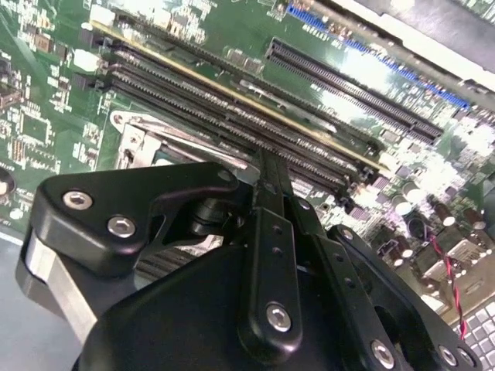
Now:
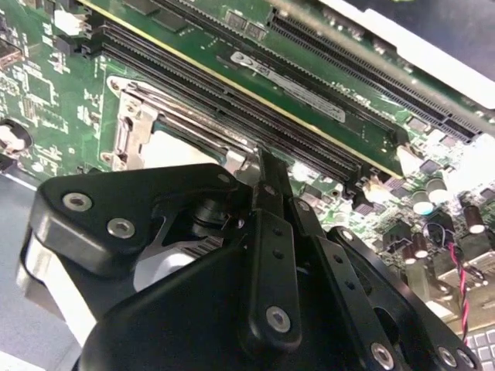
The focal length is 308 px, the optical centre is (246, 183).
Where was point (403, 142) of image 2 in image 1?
[382, 148]
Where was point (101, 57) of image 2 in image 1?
[107, 94]
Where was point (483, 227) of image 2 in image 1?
[453, 219]
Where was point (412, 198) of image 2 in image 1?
[392, 202]
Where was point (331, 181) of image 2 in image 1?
[322, 195]
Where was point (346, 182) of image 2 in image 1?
[337, 192]
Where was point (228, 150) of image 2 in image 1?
hidden
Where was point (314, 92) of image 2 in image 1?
[307, 112]
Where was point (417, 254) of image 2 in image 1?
[403, 254]
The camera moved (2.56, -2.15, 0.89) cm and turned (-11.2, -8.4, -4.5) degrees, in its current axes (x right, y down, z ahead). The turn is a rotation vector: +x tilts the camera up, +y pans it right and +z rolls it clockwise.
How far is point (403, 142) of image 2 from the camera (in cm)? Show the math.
Match in image 1: (382, 148)
Lens distortion: small
With the camera's turn undone = (382, 148) rotated by (11.2, 8.4, 4.5) degrees = (453, 93)
Shift in x = 453 - 403 = 50 px
Pixels from centre = 453 - 246 = 207 px
Depth = (focal length * move right - pixels from centre * move ahead) / shift = (308 * 2.56 - 207 * 0.89) / 50 = (788.48 - 184.23) / 50 = 604.25 / 50 = 12.1 cm
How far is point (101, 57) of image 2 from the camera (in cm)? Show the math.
Match in image 1: (107, 94)
Lens distortion: small
With the camera's turn undone = (107, 94) rotated by (11.2, 8.4, 4.5) degrees = (159, 21)
Shift in x = 159 - 101 = 58 px
Pixels from centre = 159 - 246 = -87 px
Depth = (focal length * move right - pixels from centre * move ahead) / shift = (308 * 2.56 - (-87) * 0.89) / 58 = (788.48 - (-77.43)) / 58 = 865.91 / 58 = 14.9 cm
